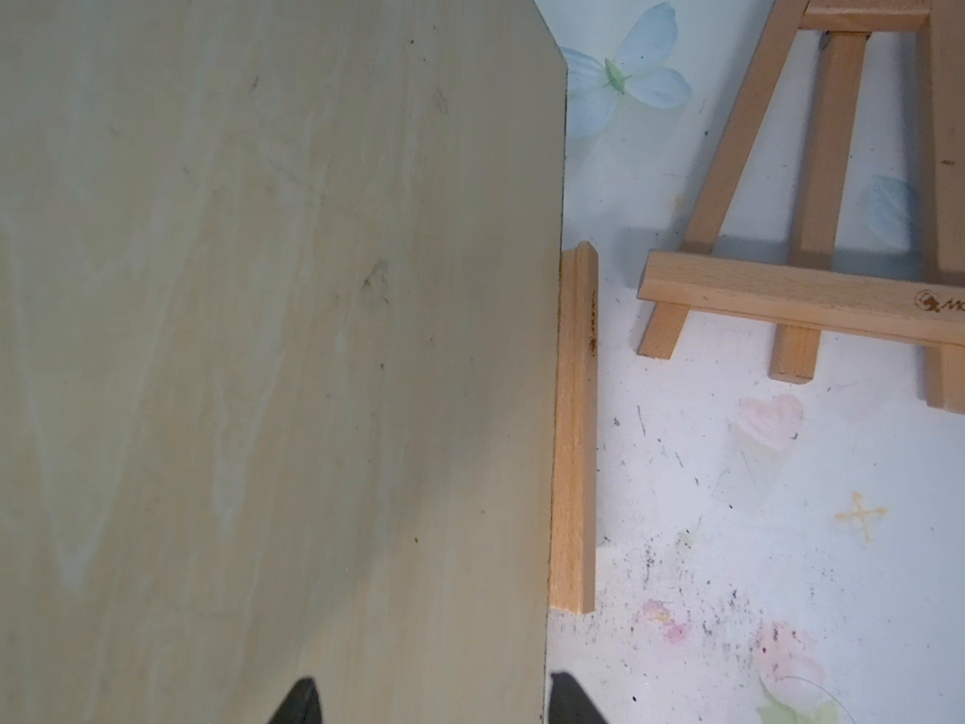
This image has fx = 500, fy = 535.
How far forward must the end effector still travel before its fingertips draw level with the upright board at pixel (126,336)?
44 mm.
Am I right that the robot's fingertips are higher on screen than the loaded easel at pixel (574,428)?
No.
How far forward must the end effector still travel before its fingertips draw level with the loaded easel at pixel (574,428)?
184 mm.
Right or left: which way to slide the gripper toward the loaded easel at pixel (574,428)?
Right.
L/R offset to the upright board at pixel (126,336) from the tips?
Left: 67 mm.
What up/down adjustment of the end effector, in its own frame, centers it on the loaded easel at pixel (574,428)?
Down: 45 mm.
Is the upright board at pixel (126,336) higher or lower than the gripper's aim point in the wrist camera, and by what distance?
Up: 52 mm.
